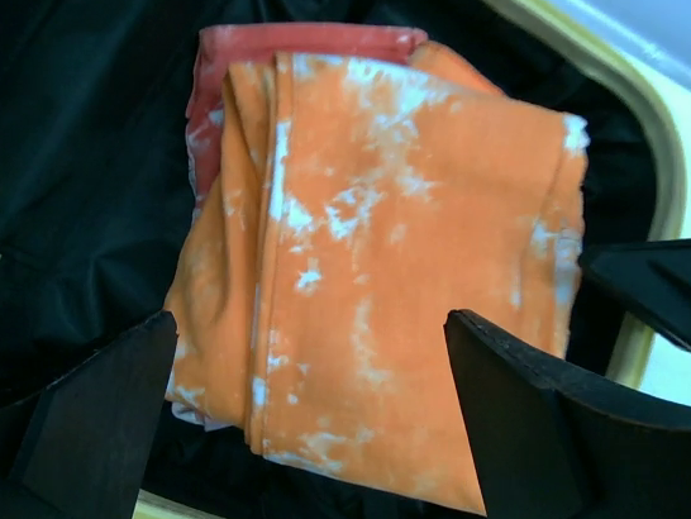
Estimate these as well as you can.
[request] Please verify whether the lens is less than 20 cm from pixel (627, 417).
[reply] yes
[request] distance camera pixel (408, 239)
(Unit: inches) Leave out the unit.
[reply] 11.4
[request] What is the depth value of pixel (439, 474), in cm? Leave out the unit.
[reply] 27.8
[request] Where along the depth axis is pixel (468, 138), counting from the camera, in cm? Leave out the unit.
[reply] 29.6
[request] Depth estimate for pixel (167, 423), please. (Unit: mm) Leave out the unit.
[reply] 324
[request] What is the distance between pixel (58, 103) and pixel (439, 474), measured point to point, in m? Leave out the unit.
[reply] 0.282
